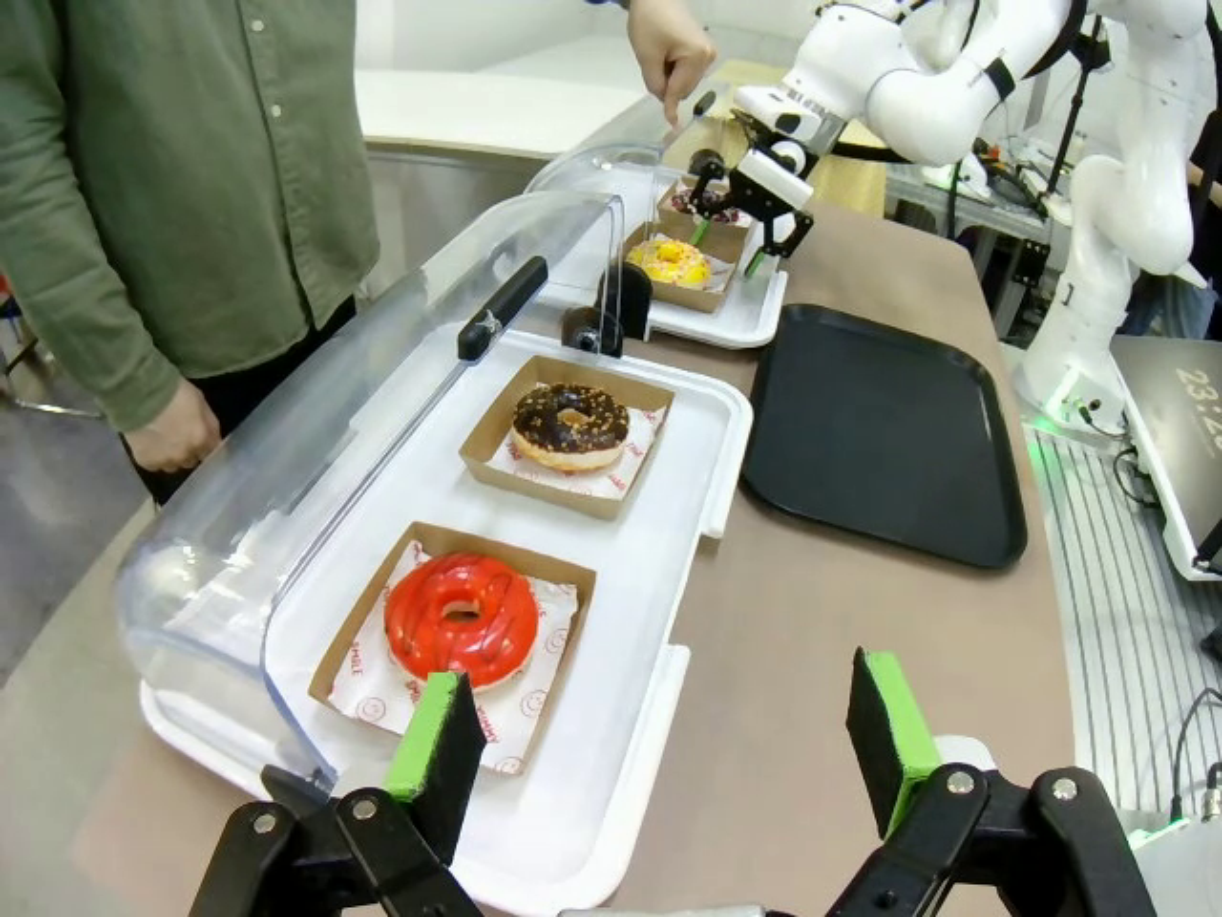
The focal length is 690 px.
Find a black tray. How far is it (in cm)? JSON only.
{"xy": [881, 438], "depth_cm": 66.3}
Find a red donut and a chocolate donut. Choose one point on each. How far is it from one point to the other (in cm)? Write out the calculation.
Red donut: pixel (464, 610), depth ≈ 43.2 cm
Chocolate donut: pixel (569, 428), depth ≈ 56.4 cm
Gap in the image plane ≈ 13.9 cm
Depth gap = 56.4 − 43.2 = 13.2 cm
Straight-line distance = √(gap in the image plane² + depth gap²) = √(13.9² + 13.2²) = 19.2 cm
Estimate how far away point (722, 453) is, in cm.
58.6
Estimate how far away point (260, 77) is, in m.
0.475
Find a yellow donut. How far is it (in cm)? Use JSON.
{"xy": [673, 262], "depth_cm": 78.7}
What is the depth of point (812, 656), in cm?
46.6
